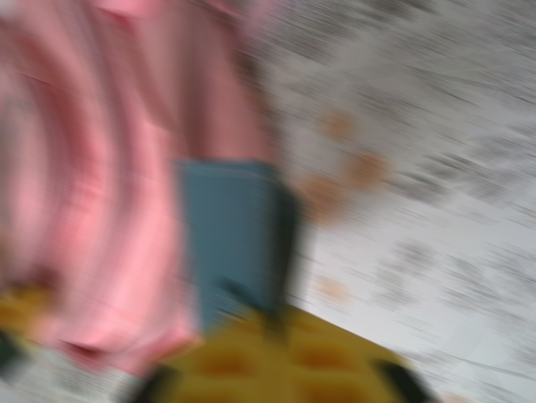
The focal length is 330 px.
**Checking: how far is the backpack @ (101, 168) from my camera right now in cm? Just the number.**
18.7

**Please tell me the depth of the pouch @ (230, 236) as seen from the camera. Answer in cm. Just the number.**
10.1

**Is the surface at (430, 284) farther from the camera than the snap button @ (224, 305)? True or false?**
true

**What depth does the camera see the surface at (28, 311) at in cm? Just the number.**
19.6

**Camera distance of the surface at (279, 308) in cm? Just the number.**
8.7

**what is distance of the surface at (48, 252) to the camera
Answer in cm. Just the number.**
20.4

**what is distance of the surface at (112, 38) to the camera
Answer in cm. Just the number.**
19.0

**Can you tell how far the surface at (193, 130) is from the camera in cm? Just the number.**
20.7

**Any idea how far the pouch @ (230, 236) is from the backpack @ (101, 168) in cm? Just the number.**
12.4

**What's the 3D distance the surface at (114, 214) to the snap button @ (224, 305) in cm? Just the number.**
10.9

